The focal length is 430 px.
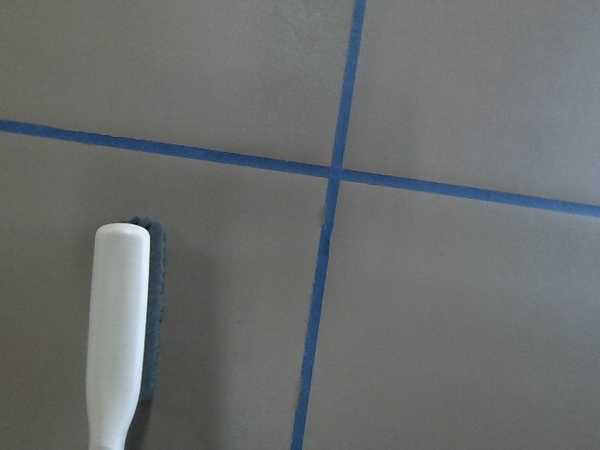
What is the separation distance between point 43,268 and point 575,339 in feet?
1.53

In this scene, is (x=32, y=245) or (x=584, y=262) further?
(x=584, y=262)

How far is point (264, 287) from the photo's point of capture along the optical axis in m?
0.37

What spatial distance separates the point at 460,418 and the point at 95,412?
298 millimetres

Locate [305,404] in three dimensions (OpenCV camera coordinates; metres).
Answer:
(0.003, 0.156, 0.374)

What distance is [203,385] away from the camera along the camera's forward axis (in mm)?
369

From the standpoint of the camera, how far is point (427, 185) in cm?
38.2

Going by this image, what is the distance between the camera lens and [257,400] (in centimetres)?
37.1

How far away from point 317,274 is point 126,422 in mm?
184

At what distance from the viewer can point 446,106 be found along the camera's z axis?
1.259 feet

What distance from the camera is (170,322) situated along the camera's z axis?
0.37 metres

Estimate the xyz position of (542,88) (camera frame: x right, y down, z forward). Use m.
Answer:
(0.217, -0.121, 0.389)

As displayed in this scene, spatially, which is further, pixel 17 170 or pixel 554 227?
pixel 554 227

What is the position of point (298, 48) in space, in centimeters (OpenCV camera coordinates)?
(-0.2, -15.3, 37.7)

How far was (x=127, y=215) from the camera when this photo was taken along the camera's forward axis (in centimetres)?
36.8

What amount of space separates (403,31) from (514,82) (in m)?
0.11

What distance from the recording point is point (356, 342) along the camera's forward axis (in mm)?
377

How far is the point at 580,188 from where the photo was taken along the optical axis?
1.279 ft

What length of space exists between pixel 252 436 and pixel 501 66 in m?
0.39

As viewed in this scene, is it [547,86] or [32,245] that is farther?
[547,86]

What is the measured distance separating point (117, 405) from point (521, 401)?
337 millimetres
